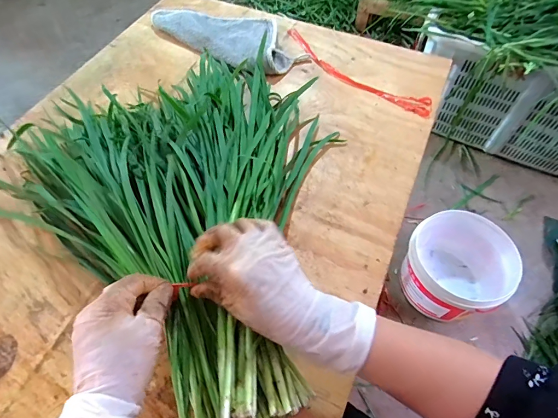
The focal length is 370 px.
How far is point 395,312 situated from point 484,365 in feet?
2.299

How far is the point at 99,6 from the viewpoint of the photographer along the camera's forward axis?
1888 mm

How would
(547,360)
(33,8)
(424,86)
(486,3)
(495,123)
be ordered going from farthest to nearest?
(33,8), (495,123), (486,3), (547,360), (424,86)

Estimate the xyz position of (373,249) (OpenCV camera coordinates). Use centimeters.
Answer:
(12.0, 5.1, 46.7)

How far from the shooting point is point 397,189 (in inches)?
20.41

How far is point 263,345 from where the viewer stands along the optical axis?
1.071ft

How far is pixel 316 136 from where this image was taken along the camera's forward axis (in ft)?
1.879

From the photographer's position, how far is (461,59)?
1063mm

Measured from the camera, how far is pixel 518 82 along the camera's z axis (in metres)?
0.997

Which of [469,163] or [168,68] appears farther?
[469,163]

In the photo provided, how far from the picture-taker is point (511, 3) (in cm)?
107.8

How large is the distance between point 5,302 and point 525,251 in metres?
1.249

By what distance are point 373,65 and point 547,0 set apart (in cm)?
81.1

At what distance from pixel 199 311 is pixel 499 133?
122.3cm

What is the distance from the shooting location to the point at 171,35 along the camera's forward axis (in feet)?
2.321

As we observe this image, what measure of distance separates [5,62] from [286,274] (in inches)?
74.34

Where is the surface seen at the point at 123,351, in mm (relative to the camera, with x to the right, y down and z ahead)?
(-109, 100, 258)

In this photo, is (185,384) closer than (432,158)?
Yes

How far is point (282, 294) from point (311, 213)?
0.704 ft

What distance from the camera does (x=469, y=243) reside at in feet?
3.238

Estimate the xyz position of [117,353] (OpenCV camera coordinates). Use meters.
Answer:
(-0.112, 0.101, 0.256)

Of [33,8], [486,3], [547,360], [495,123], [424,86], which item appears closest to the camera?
[424,86]

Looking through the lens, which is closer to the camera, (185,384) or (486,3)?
(185,384)
